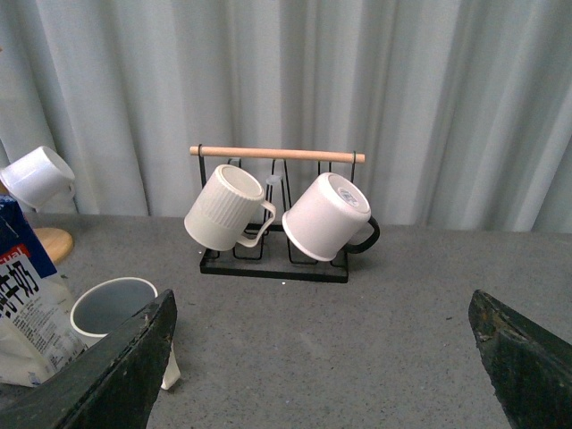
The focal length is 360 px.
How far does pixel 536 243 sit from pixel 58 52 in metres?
0.860

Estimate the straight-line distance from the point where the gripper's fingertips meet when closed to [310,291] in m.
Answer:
0.430

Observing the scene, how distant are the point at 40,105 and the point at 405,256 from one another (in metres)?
0.677

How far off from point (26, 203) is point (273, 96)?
0.407 m

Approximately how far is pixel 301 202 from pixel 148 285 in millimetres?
217

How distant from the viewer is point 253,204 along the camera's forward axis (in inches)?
18.70

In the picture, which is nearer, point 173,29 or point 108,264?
point 173,29

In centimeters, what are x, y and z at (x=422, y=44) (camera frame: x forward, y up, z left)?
(54.4, 26.9, -20.9)

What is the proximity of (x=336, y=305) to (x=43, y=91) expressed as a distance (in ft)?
1.962

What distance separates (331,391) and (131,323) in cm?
35.3

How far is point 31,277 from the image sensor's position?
312mm

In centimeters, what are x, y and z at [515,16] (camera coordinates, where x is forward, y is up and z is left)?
(51.6, 29.6, -33.5)

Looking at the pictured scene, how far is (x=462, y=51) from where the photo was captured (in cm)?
55.8

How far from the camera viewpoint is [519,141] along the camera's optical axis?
2.042ft

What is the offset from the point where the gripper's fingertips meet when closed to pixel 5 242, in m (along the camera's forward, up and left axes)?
(0.188, 0.003, 0.238)

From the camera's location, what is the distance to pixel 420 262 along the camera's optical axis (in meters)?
0.589

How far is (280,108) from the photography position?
23.14 inches

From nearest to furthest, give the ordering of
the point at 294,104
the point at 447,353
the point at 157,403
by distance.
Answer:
the point at 157,403, the point at 447,353, the point at 294,104

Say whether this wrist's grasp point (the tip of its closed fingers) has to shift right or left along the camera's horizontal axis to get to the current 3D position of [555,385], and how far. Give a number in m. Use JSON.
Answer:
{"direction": "right", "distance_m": 0.046}

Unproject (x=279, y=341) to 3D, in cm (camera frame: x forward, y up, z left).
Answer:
(44.0, -15.2, 0.9)

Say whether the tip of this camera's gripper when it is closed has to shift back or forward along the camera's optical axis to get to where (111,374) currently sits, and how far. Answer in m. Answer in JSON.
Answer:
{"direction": "back", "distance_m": 0.032}

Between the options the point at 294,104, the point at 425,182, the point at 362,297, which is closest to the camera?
the point at 362,297

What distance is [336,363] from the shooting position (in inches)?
16.31

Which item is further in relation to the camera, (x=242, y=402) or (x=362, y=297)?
(x=362, y=297)

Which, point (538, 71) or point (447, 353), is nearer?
point (447, 353)

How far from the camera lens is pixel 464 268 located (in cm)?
57.6

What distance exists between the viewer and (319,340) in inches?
17.48
